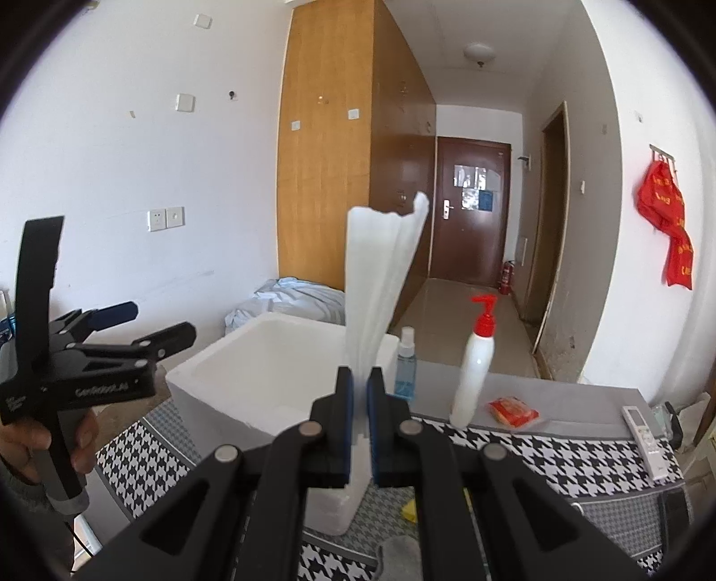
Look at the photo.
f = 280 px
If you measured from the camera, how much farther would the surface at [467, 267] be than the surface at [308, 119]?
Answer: About 227.8 cm
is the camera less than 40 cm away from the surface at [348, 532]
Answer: Yes
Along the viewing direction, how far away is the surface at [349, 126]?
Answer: About 119.8 cm
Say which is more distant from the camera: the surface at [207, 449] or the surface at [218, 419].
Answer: The surface at [207, 449]
